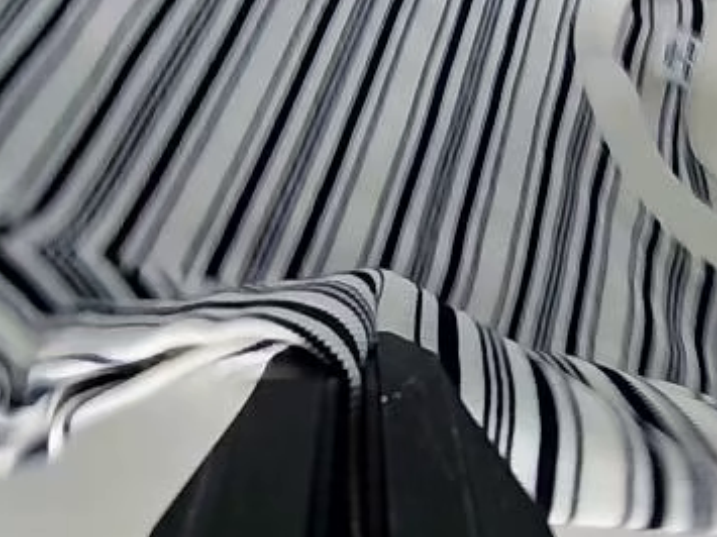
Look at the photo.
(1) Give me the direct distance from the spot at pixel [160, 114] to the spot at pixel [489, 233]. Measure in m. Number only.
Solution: 0.091
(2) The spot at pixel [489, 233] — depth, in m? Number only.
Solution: 0.172
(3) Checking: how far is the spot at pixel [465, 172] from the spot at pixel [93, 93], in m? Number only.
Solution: 0.098
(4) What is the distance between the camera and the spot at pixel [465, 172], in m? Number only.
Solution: 0.179
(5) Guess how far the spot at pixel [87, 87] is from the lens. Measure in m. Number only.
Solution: 0.150
